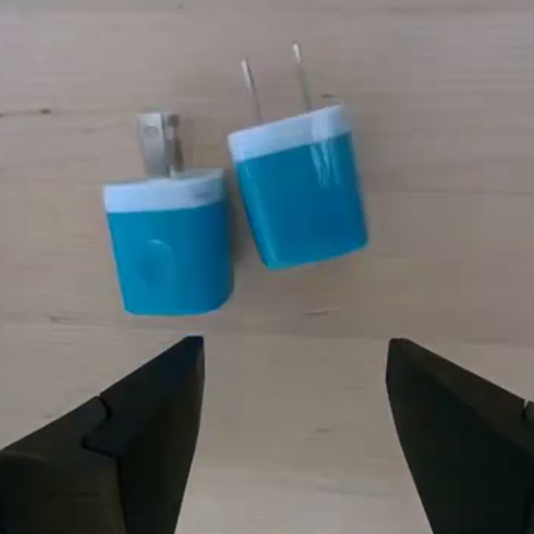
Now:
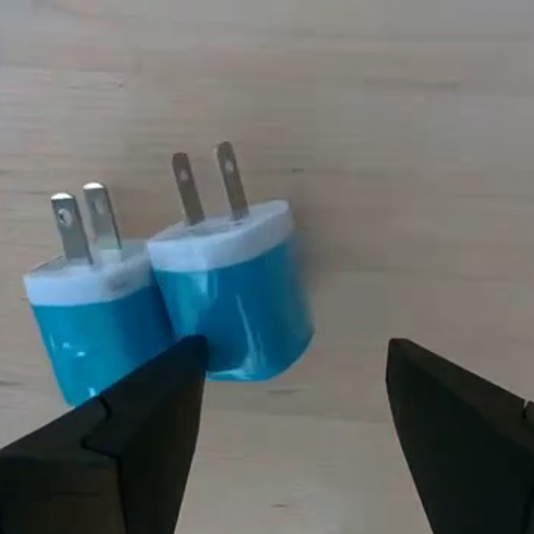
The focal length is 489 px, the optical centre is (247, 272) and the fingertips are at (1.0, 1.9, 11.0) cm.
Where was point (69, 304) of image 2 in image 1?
[150, 210]
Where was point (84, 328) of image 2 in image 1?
[163, 232]
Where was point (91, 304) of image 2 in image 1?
[172, 210]
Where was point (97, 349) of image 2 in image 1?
[173, 252]
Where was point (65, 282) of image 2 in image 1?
[147, 189]
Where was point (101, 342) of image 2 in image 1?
[178, 245]
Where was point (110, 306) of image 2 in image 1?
[192, 212]
